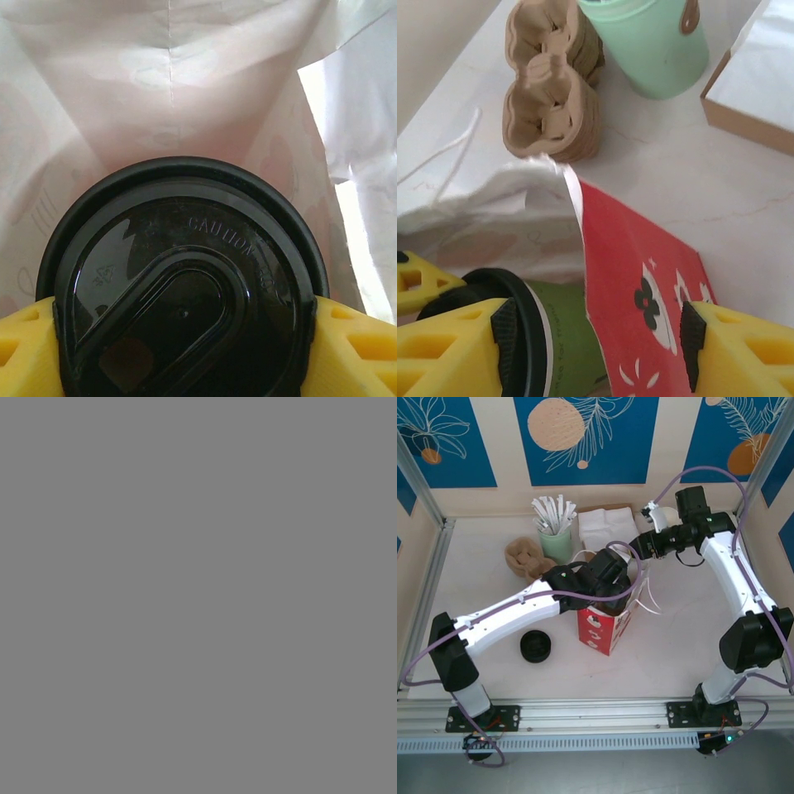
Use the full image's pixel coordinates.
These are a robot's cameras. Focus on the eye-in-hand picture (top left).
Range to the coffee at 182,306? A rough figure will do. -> 8 cm
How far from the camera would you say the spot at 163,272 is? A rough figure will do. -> 8 cm
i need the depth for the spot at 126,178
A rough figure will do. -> 9 cm
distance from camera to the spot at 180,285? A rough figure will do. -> 8 cm
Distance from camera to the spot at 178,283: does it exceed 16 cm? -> No
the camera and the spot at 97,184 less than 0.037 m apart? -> No
